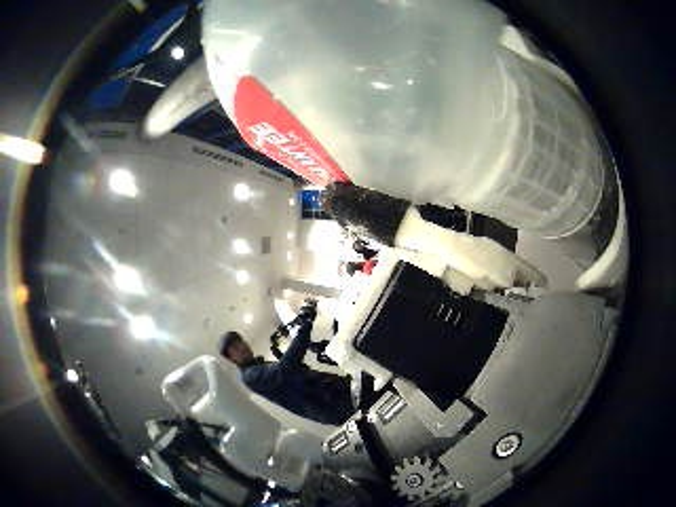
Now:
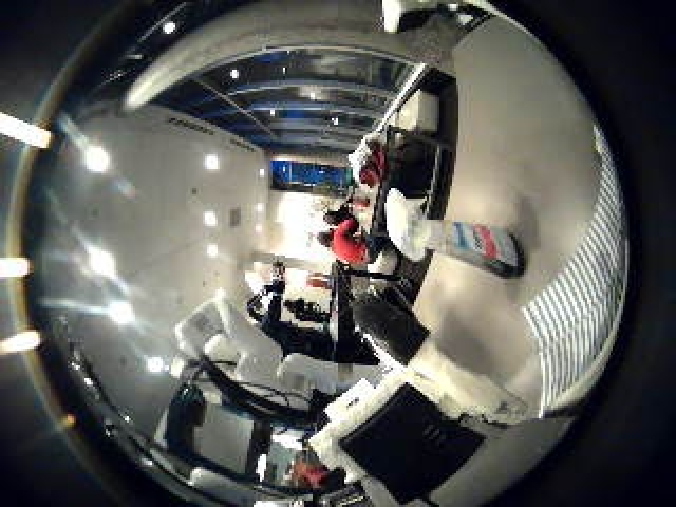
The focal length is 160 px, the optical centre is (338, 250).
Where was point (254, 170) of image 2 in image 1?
[284, 199]
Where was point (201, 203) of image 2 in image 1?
[232, 231]
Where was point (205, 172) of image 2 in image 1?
[236, 201]
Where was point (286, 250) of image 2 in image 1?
[316, 277]
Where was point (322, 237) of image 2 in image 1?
[351, 267]
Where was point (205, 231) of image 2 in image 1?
[236, 257]
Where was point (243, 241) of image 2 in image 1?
[274, 269]
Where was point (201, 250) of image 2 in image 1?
[231, 275]
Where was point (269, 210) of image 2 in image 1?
[299, 238]
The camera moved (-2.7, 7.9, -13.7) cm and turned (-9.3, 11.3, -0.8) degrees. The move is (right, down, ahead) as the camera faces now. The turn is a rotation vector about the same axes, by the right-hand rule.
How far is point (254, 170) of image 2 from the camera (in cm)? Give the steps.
In image 1: (284, 199)
Lens distortion: too large to triangulate
Depth by eye ≈ 468.1 cm
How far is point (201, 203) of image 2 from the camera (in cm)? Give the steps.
In image 1: (232, 231)
Lens distortion: too large to triangulate
Depth by eye ≈ 296.8 cm
